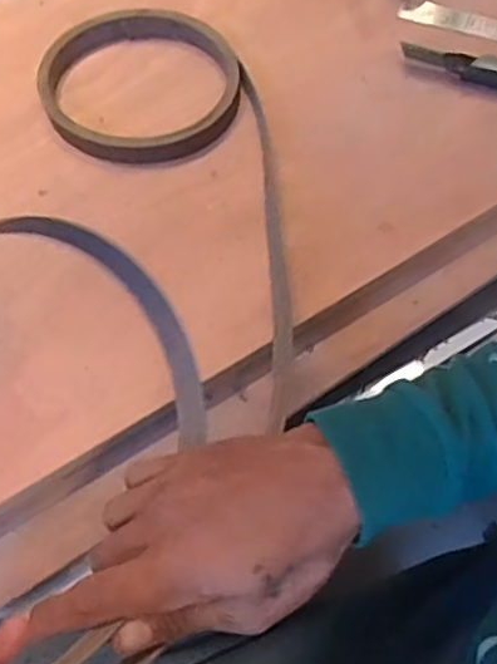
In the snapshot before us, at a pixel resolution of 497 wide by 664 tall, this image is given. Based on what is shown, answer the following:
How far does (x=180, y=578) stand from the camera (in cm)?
32.7

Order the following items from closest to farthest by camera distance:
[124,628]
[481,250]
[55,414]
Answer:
[124,628]
[55,414]
[481,250]

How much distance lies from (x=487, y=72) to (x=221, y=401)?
1.185 ft

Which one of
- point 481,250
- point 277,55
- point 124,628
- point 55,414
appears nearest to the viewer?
point 124,628

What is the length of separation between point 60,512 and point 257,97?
39.1 cm

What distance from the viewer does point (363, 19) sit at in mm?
676

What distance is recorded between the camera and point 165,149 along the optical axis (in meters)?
0.623

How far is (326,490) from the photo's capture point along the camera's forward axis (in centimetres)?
33.8

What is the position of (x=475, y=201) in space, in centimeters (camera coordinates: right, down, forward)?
(18.4, -10.6, 58.6)

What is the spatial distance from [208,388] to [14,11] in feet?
1.432

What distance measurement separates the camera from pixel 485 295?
2.010 ft

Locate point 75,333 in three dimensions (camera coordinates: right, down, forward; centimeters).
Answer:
(-13.3, 0.1, 55.9)

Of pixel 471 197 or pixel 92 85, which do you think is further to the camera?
pixel 92 85

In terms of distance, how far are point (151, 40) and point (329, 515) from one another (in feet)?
1.701

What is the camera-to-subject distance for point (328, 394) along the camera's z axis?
572 millimetres

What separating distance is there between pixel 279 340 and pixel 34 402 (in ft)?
0.622

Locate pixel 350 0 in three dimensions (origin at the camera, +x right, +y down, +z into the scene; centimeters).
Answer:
(9.6, -31.0, 68.8)

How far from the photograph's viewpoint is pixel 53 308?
1.857ft

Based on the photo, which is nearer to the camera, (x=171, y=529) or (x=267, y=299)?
(x=171, y=529)

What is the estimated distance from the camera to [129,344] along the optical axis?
0.559 metres

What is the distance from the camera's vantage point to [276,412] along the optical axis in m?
0.560

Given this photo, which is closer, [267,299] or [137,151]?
[267,299]

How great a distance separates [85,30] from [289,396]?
1.312 feet
